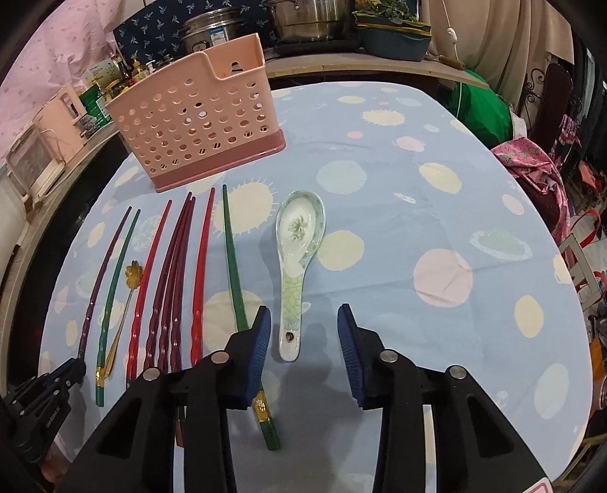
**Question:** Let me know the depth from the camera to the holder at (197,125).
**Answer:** 205 mm

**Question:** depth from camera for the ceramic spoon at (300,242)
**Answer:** 171 mm

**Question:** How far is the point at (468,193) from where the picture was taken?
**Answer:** 186 mm

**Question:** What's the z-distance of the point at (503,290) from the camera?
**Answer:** 130 mm

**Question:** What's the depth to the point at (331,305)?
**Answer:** 150 mm

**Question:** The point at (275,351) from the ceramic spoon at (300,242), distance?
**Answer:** 78 mm

